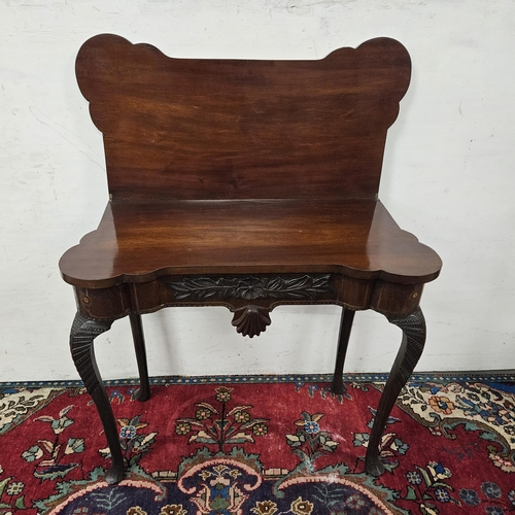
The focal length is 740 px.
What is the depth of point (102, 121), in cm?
195.7
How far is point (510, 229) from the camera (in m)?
2.287
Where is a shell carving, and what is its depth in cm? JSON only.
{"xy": [251, 320], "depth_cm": 184.1}
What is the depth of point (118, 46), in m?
1.895
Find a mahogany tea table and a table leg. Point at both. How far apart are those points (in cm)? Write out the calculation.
Mahogany tea table: at (245, 201), depth ~ 206.1 cm
Table leg: at (97, 385), depth ~ 193.4 cm
Gap in the image plane ~ 62.5 cm
Depth gap = 206.1 - 193.4 = 12.7 cm
Total distance = sqrt(gap in the image plane**2 + depth gap**2) = sqrt(62.5**2 + 12.7**2) = 63.8 cm
